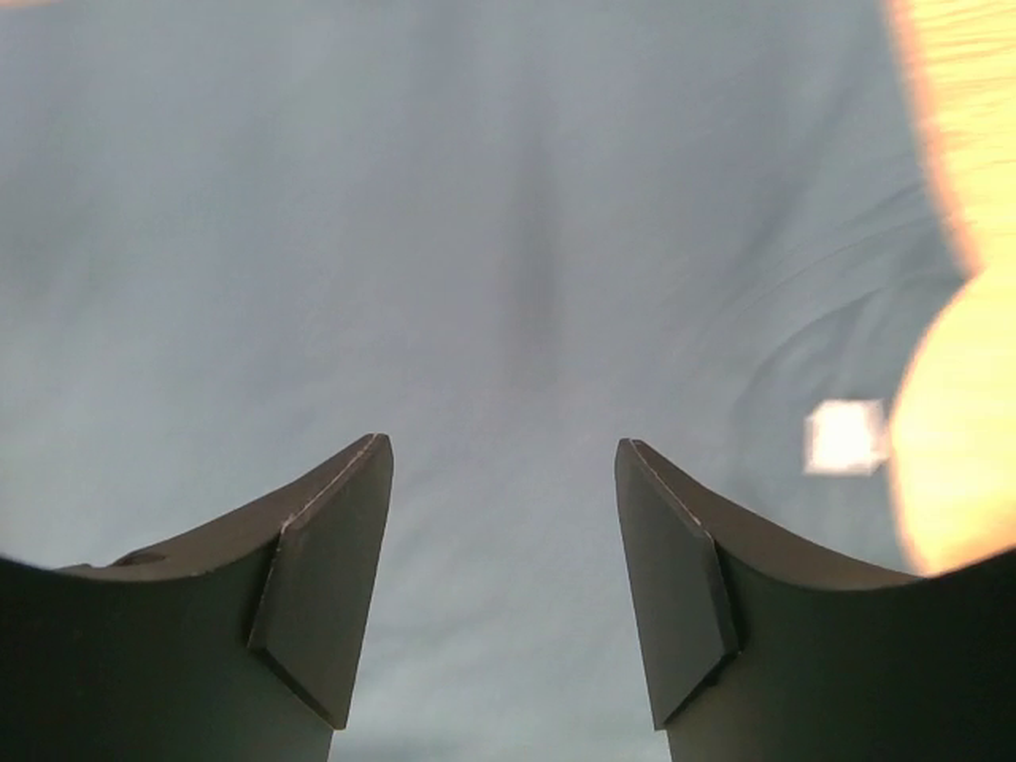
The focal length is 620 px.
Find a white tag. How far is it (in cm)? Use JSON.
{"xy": [845, 429], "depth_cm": 27.2}
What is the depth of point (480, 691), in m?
0.33
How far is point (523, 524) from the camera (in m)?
0.31
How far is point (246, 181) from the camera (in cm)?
31.0
